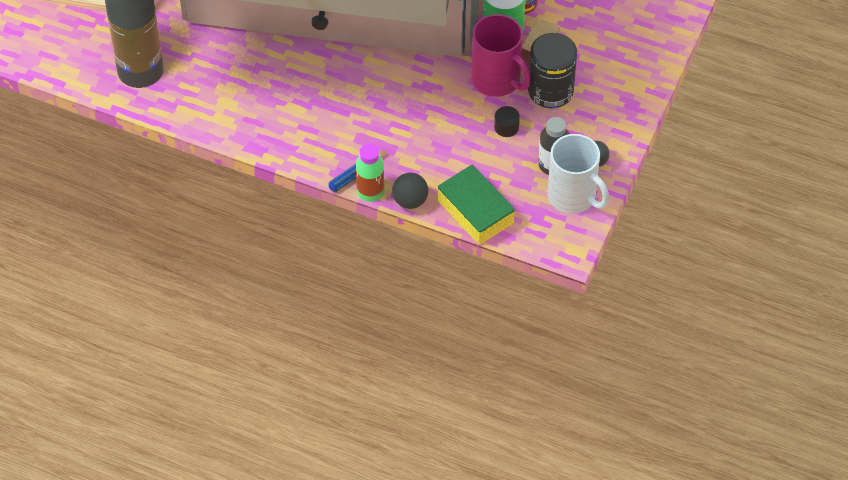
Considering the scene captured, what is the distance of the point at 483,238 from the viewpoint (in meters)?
3.654

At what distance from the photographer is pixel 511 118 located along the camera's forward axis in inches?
148.11

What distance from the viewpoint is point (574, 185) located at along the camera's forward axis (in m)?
3.633

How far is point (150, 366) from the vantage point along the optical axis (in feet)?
14.283

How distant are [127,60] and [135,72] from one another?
0.031 m

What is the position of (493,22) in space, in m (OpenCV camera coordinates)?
(0.111, -0.349, 3.785)

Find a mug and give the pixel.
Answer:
(575, 175)

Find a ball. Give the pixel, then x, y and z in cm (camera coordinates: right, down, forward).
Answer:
[410, 190], at (-2.1, -7.7, 365.8)

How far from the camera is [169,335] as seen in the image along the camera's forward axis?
4.390m

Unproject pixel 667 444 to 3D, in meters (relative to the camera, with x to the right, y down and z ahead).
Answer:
(0.440, 0.369, 4.265)

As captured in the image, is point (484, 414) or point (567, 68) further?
point (484, 414)

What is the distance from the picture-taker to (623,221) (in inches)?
178.50

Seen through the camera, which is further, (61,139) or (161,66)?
(61,139)

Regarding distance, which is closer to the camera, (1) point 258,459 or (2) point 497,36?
(2) point 497,36

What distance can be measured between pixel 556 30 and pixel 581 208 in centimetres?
33.5

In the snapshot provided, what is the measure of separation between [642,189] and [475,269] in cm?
37.5

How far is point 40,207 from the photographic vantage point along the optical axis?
455.0 cm

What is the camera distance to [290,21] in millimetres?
3850

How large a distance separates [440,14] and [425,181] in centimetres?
31.8
